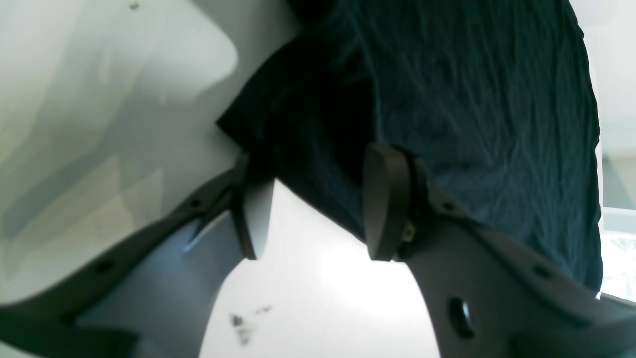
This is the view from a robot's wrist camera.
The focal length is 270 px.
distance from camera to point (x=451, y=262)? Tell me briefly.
Roughly 2.9 in from the viewpoint.

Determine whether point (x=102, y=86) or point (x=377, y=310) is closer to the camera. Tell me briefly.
Looks like point (x=102, y=86).

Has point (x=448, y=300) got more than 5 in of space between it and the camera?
no

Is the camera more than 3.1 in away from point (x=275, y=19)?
yes

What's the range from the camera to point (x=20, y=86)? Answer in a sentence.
It's roughly 2.8 in from the lens.

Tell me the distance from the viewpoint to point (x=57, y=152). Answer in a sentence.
That's 2.9 in.

